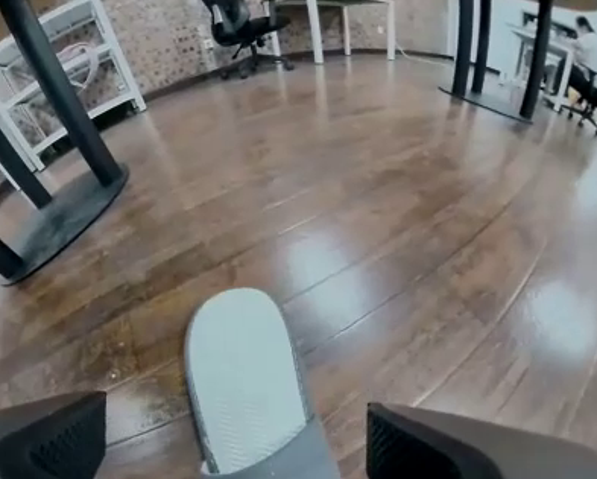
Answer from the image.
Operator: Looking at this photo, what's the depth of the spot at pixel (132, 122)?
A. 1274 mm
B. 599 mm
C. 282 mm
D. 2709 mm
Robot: A.
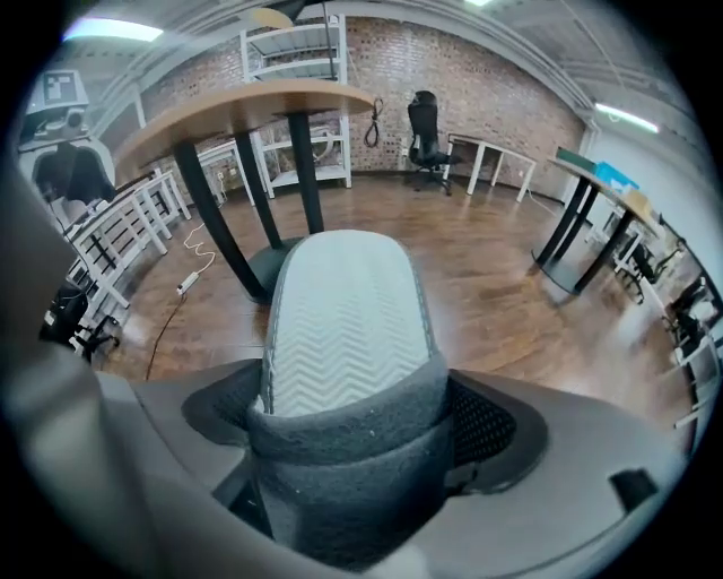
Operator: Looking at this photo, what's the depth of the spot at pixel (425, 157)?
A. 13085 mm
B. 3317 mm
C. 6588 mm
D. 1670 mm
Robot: D.
